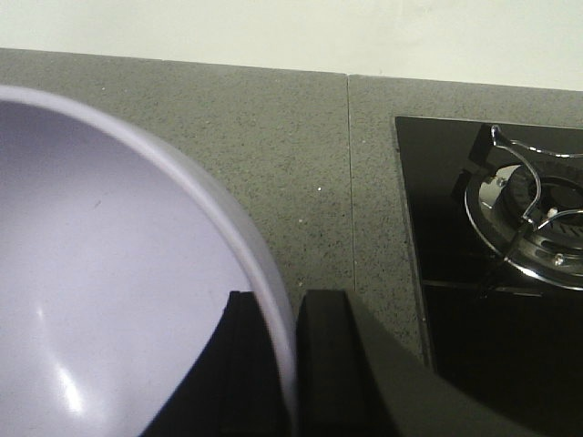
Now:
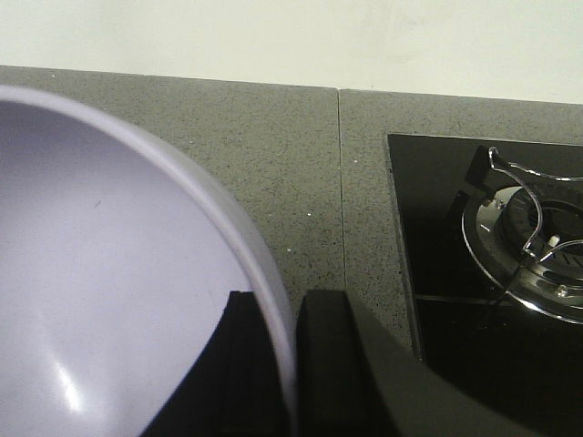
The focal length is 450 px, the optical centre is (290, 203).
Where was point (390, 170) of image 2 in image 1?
[397, 150]
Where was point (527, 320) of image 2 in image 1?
[526, 286]
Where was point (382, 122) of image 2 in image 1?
[389, 105]
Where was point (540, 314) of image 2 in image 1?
[539, 281]
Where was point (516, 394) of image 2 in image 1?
[514, 350]
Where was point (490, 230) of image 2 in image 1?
[492, 207]
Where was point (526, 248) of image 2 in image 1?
[525, 216]
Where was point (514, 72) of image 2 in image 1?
[517, 59]
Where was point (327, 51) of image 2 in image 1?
[337, 37]
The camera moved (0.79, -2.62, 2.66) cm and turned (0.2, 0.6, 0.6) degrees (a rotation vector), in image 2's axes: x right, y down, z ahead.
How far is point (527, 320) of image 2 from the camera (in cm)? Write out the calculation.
In image 1: (526, 286)
Lens distortion: small
Without the rotation = (526, 286) rotated by (-0.2, -0.6, -0.6) degrees = (521, 285)
Disparity in y = 285 − 320 = -35 px
Pixels from centre = 285 − 203 = 82 px
Depth = (focal length × move down − pixels from centre × move ahead) / disparity = (450 × (-2.62) − 82 × 2.66) / (-35) = (-1179 − 218.12) / (-35) = -1397.12 / (-35) = 39.9 cm
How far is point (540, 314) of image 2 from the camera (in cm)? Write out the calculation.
In image 1: (539, 281)
Lens distortion: small
Without the rotation = (539, 281) rotated by (-0.2, -0.6, -0.6) degrees = (534, 280)
Disparity in y = 280 − 314 = -34 px
Pixels from centre = 280 − 203 = 77 px
Depth = (focal length × move down − pixels from centre × move ahead) / disparity = (450 × (-2.62) − 77 × 2.66) / (-34) = (-1179 − 204.82) / (-34) = -1383.82 / (-34) = 40.7 cm
